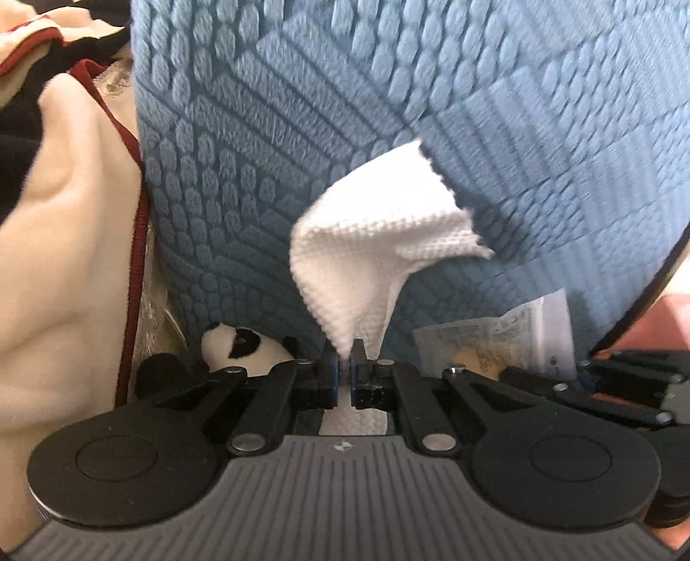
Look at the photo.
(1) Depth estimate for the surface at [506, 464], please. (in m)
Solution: 0.048 metres
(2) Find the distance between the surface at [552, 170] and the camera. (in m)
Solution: 0.111 metres
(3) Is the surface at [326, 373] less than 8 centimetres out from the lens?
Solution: no
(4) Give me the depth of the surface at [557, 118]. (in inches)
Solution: 3.7 inches
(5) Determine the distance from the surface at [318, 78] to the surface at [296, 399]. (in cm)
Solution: 9.8 centimetres
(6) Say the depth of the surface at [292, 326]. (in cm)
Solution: 16.4 centimetres
